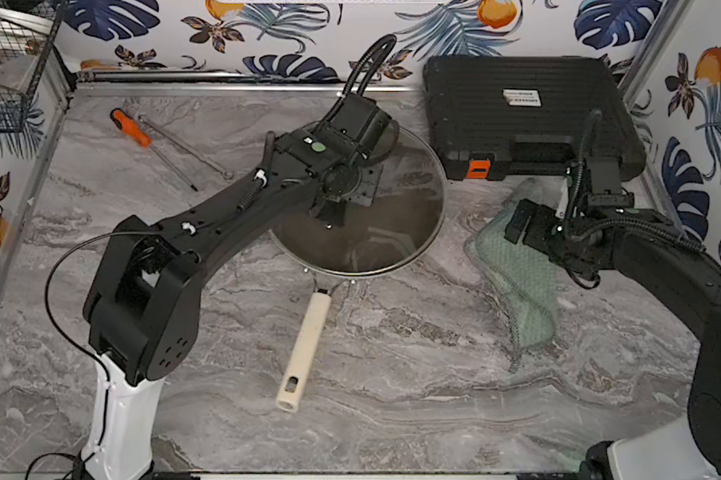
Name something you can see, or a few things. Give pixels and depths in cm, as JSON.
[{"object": "green waffle cloth checkered trim", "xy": [526, 280], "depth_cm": 94.4}, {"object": "orange handled screwdriver", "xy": [119, 117], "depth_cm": 116.2}, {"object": "black plastic tool case", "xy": [503, 115], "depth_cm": 111.3}]
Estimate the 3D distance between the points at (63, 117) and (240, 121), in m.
0.39
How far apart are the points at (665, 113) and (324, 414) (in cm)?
85.5
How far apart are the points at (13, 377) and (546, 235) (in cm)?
80.1
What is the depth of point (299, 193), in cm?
61.7
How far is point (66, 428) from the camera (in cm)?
82.6
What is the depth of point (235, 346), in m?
0.90
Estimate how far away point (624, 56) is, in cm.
121.9
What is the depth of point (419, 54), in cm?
121.4
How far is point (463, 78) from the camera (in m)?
1.20
